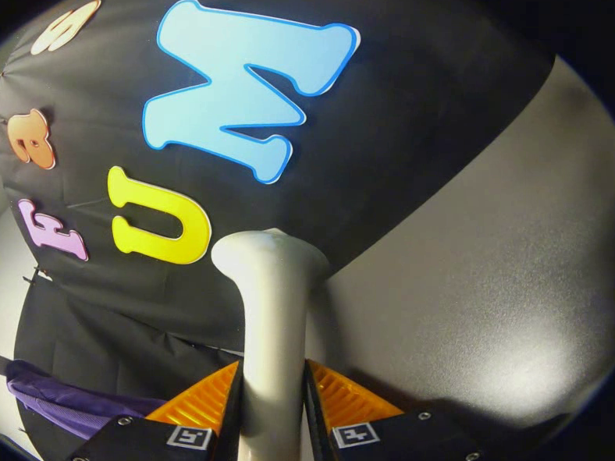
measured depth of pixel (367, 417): 70 millimeters
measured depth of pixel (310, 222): 556 millimeters
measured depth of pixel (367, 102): 360 millimeters
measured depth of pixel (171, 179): 482 millimeters
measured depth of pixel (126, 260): 675 millimeters
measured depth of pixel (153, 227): 581 millimeters
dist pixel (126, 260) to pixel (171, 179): 427 millimeters
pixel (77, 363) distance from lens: 618 millimeters
